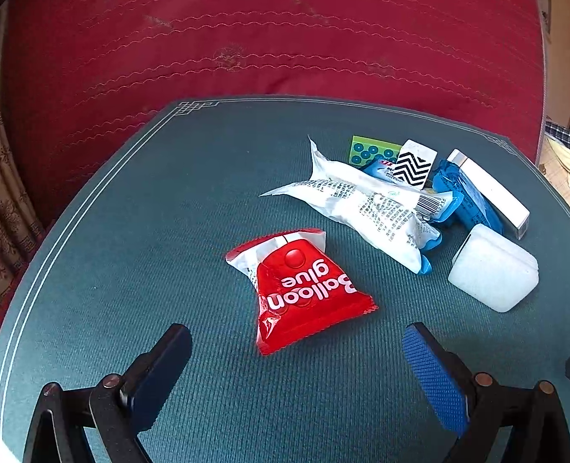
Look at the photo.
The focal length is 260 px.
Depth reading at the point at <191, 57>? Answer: 421mm
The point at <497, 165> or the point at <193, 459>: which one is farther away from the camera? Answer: the point at <497, 165>
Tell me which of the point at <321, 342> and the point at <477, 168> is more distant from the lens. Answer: the point at <477, 168>
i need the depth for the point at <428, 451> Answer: 83mm
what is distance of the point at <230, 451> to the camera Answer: 91mm
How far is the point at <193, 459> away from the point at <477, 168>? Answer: 310mm
